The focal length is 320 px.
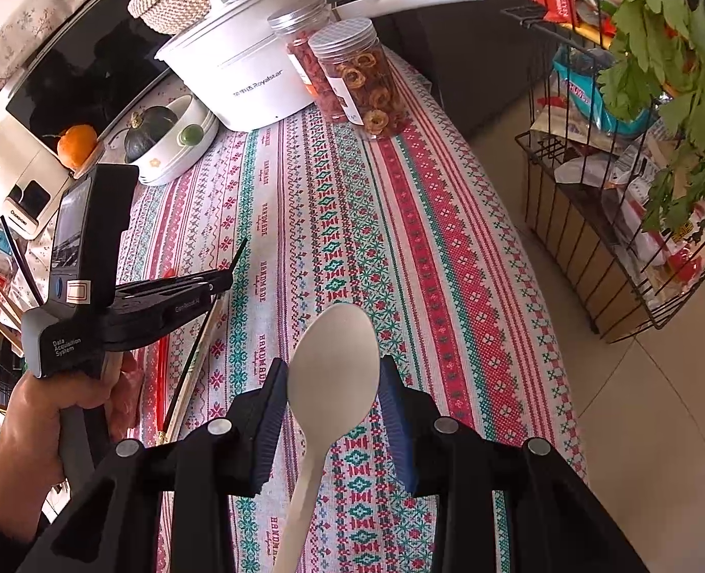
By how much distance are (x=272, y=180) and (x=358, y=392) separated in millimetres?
277

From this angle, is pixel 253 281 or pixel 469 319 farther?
pixel 253 281

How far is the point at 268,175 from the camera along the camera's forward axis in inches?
13.05

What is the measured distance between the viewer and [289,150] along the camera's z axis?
0.337m

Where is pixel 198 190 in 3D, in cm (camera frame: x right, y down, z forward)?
(-20.6, -13.1, 37.6)

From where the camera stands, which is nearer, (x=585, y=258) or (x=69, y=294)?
(x=69, y=294)

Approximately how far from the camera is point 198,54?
24.7cm

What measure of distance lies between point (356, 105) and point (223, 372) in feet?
0.872

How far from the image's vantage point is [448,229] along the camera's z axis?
0.224 meters

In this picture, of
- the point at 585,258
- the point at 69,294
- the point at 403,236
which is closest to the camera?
the point at 69,294

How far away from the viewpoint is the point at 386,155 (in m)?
0.283

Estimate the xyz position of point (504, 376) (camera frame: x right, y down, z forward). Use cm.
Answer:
(9.0, 5.2, 16.5)

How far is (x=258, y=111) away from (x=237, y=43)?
0.101 m

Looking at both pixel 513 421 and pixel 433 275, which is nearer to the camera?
pixel 513 421

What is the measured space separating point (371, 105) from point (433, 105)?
0.281 ft

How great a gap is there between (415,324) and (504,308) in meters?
0.059

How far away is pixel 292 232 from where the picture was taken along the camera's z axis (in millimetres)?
282

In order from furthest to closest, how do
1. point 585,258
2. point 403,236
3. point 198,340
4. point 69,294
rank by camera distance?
point 585,258 → point 198,340 → point 403,236 → point 69,294

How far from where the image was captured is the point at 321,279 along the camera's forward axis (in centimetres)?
24.7

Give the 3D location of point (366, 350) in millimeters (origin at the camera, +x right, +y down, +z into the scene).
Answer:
(5, 24, 117)

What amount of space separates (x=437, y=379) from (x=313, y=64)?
30.1 centimetres

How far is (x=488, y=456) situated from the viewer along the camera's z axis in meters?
0.064

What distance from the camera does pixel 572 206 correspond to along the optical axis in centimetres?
30.6
